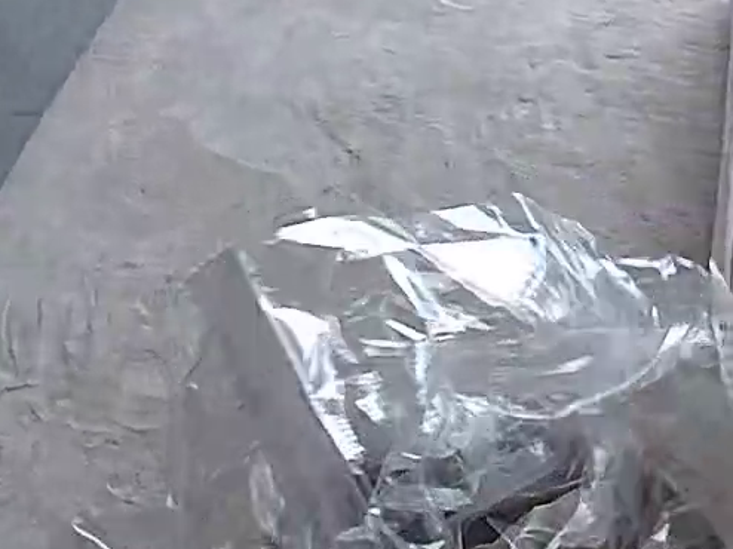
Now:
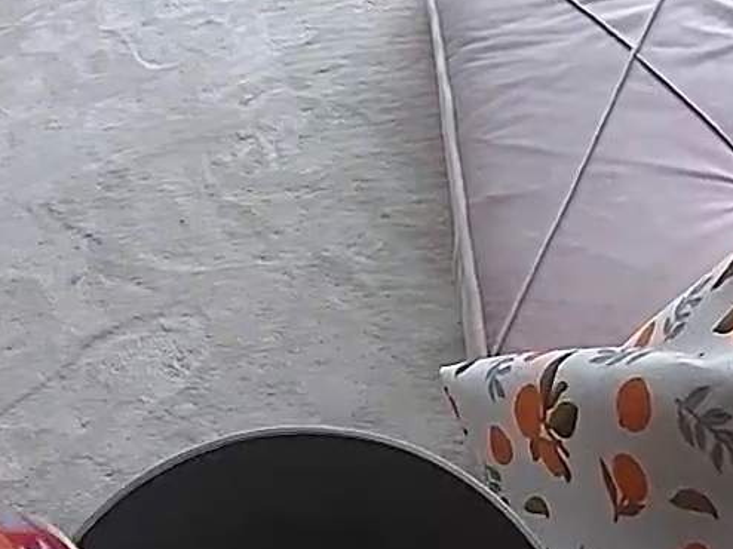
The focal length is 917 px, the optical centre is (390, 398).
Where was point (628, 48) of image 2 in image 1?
out of view
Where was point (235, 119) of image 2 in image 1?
[518, 78]
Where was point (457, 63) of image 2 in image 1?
out of view
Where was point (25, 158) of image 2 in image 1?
[300, 56]
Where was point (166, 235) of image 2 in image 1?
[428, 173]
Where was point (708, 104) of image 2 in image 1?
out of view
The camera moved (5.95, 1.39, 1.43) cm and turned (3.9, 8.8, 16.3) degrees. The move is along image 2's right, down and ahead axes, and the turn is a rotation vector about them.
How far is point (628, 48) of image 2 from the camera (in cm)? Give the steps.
Same point in image 1: out of view, so can't triangulate
Estimated depth ≈ 68.9 cm
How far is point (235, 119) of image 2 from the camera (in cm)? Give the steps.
Same point in image 1: (518, 78)
Lens distortion: too large to triangulate
Estimated depth ≈ 83.2 cm
